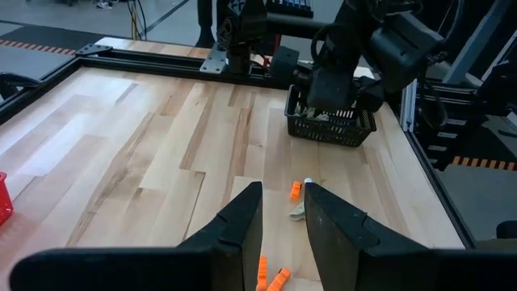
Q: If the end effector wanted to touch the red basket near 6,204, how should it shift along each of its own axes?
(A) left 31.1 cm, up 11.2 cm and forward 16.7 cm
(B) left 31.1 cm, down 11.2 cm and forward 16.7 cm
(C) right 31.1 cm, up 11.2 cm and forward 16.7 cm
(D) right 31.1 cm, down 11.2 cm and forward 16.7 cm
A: (B)
